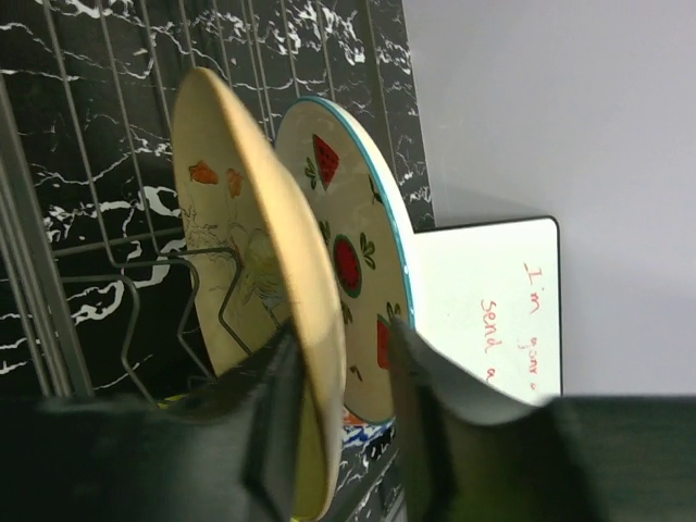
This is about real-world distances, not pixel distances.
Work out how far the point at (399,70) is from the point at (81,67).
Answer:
about 19.5 inches
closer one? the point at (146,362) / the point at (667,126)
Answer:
the point at (146,362)
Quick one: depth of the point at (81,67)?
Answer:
about 9.9 inches
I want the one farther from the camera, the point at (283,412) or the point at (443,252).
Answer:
the point at (443,252)
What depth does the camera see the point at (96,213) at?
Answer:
about 10.1 inches
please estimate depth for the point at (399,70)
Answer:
about 25.5 inches
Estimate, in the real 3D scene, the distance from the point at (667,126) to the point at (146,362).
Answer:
about 25.7 inches
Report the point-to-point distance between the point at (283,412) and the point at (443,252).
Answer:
about 19.0 inches
